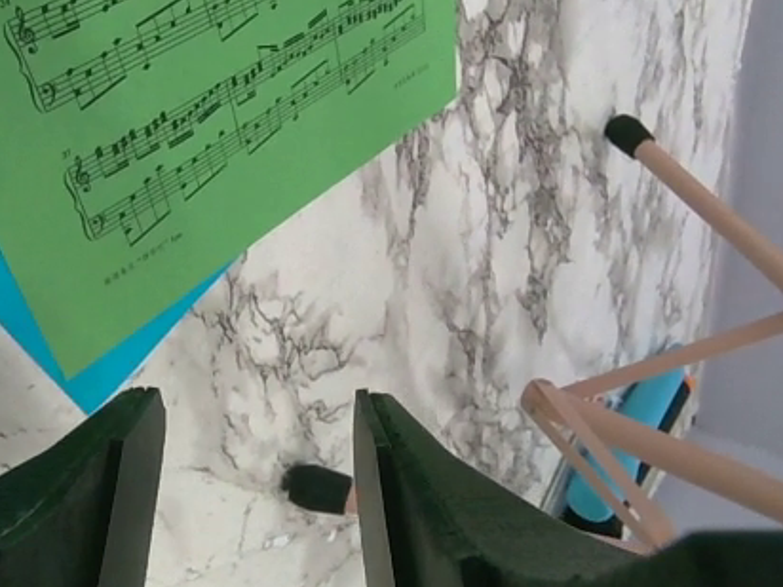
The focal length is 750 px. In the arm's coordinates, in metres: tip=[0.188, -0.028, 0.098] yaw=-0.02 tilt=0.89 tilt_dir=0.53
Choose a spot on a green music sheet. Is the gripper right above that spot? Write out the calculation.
Green music sheet: at (160, 42)
Where the gripper would land: (32, 282)
Error right in the image ≈ 0.049 m
Error up in the image ≈ 0.059 m
Image right, in the arm's axes = (cos(yaw), sin(yaw)) = (cos(-0.02), sin(-0.02)) = (1.000, -0.020)
Image up, in the arm's axes = (-sin(yaw), cos(yaw)) = (0.020, 1.000)
Move = error right * image right + error up * image up = 0.049 * (1.000, -0.020) + 0.059 * (0.020, 1.000) = (0.050, 0.058) m
Target = tip + move = (0.188, -0.028) + (0.050, 0.058) = (0.238, 0.030) m
Length of the move = sqrt(0.050^2 + 0.058^2) = 0.077 m
Lined up (within 0.02 m)? 0.077 >= 0.02, so no
